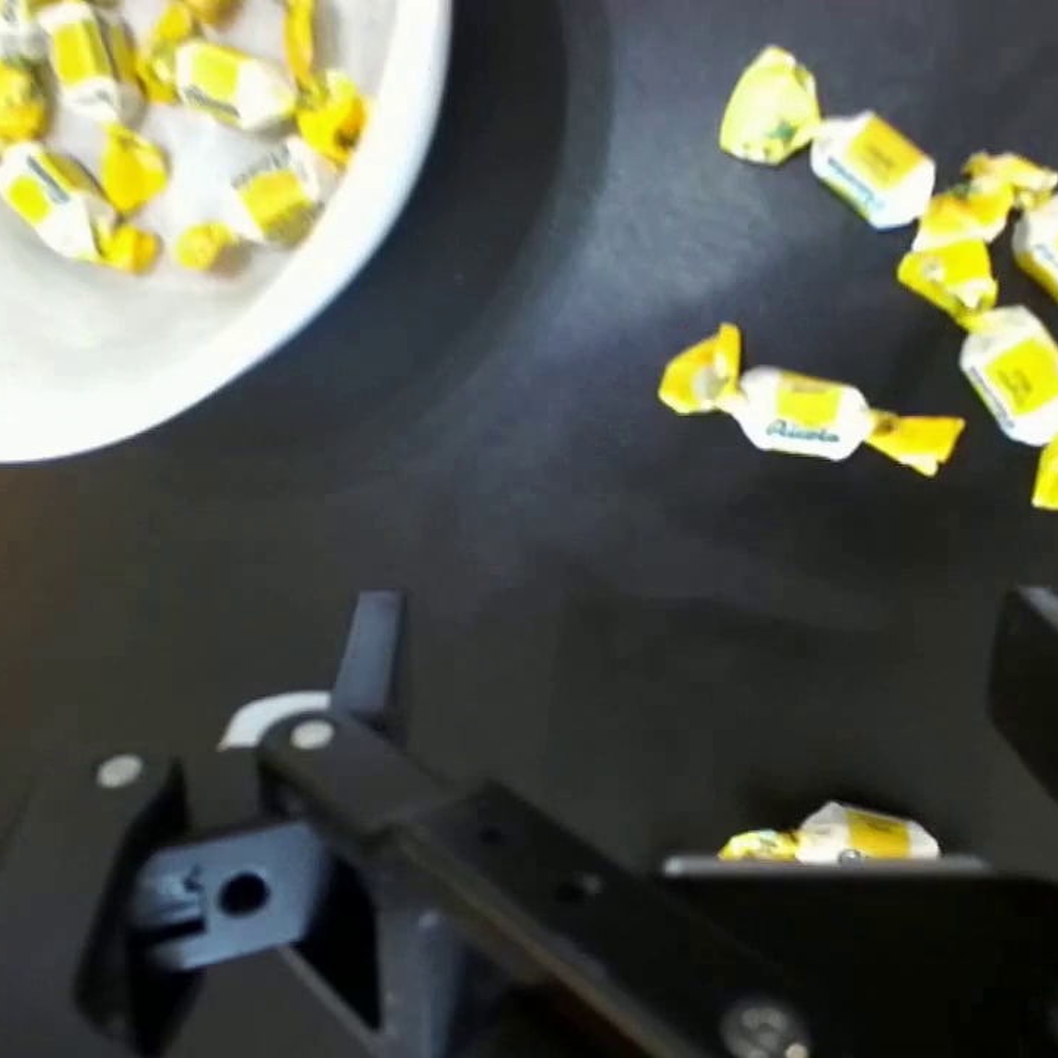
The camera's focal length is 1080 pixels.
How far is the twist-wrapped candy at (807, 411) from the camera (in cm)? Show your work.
True size: about 5.5 cm
Opposite edges: (675, 357), (939, 466)
Apparent size = sqrt((939 - 675)^2 + (466 - 357)^2) = 286 px
Depth = focal length * true size / apparent size = 1080 * 5.5 / 286 = 20.8 cm
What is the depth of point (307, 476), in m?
0.253
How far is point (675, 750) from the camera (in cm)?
24.2
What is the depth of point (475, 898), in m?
0.085
